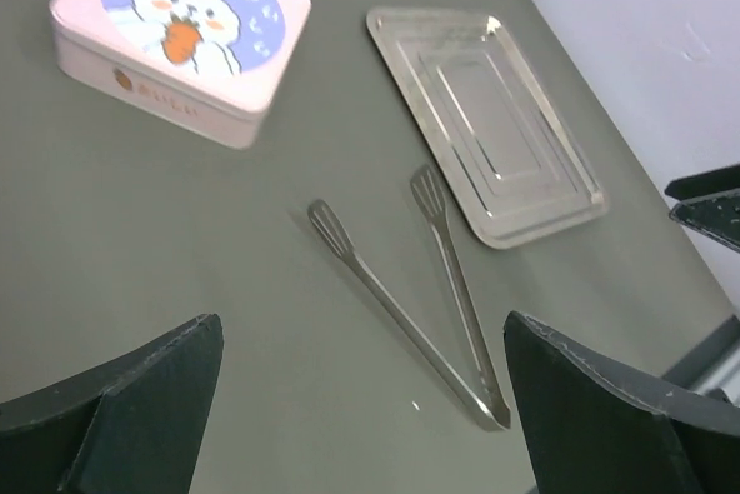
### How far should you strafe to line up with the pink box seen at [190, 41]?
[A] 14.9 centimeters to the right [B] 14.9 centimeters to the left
[B]

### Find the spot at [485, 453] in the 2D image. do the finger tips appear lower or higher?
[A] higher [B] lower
[A]

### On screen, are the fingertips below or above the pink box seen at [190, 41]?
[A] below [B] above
[A]

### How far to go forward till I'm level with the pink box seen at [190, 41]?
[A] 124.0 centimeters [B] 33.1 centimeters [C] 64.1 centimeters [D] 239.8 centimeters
[B]

